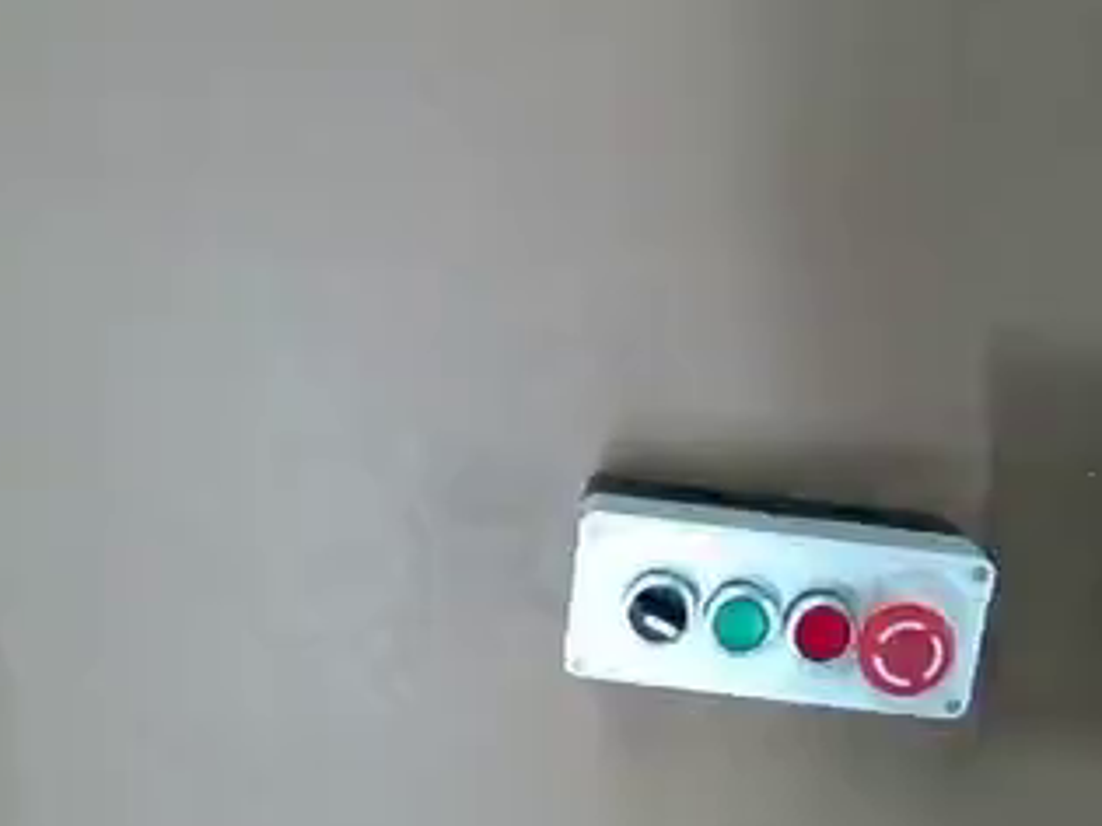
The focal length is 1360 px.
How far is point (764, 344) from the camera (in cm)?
60.3
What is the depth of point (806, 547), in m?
0.554
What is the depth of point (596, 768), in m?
0.644
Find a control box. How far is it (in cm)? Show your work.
Location: (774, 600)
Edges: (576, 576), (986, 624)
Size in the image = √((986 − 576)² + (624 − 576)²) = 413 px
True size ≈ 17.0 cm
Depth = focal length × true size / size in the image = 1360 × 17.0 / 413 = 56.0 cm
